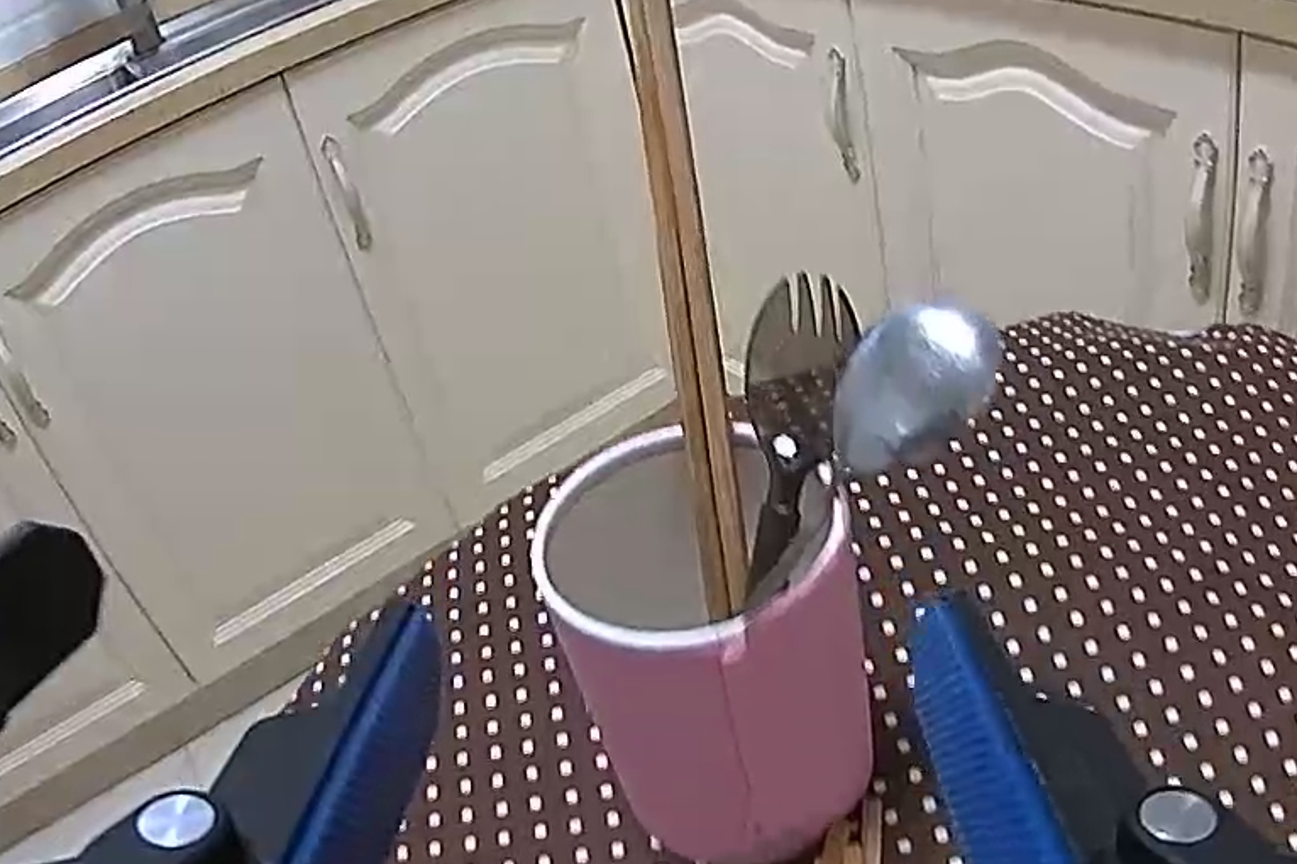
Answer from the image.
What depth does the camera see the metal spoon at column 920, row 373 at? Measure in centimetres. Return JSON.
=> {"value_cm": 24.5}
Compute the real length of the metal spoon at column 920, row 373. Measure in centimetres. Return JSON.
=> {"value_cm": 4.8}
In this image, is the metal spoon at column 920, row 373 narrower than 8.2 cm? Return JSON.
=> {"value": true}
